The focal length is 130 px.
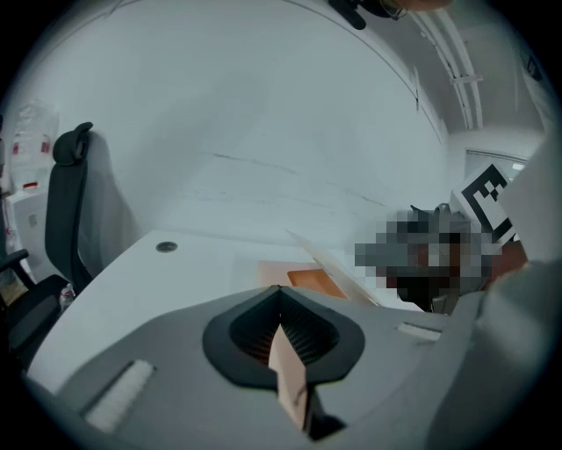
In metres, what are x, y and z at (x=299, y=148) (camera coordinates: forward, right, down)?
(0.497, 0.077, -0.302)

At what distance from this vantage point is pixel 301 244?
632 mm

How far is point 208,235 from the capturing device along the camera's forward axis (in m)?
0.49

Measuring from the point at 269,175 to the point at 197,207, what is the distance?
0.30 m

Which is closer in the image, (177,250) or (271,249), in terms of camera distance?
(177,250)

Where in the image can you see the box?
[312, 282]

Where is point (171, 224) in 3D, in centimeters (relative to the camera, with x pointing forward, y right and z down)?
(43.6, -43.1, 1.0)

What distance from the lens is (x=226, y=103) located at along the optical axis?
366 mm

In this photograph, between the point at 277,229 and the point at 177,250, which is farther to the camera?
the point at 277,229

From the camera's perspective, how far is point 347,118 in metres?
0.51

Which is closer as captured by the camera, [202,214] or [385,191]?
[202,214]

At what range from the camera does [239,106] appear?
1.259ft

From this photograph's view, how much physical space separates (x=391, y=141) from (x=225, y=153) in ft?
3.15

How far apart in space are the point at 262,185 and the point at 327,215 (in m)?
0.34

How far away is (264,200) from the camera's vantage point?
52.1 cm

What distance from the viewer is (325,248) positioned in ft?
2.24

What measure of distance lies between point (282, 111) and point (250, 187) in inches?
13.06

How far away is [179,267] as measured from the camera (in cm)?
29.2
